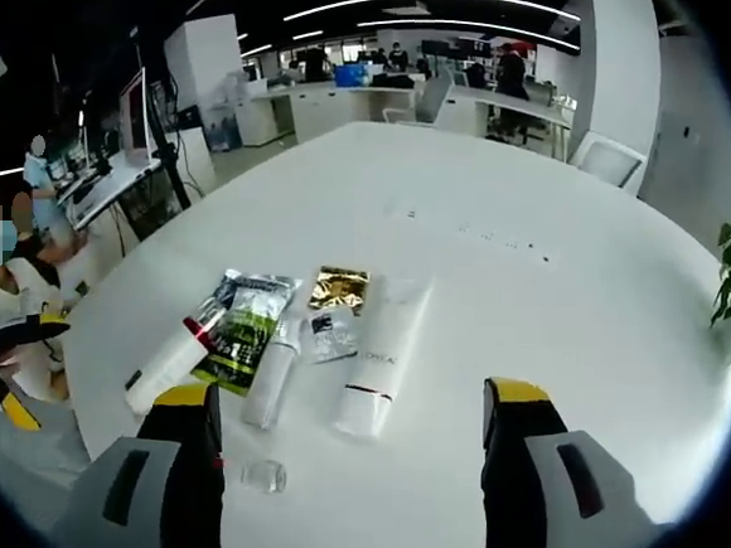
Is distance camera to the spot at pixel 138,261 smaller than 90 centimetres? Yes
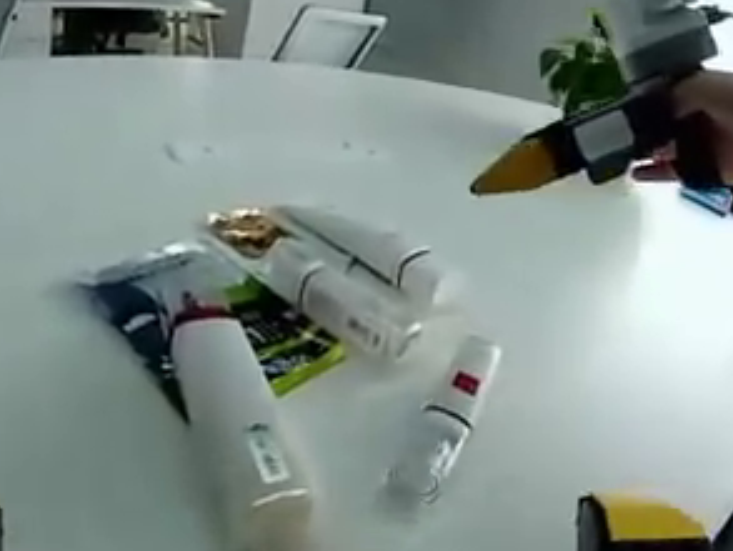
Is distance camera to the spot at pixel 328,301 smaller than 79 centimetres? Yes
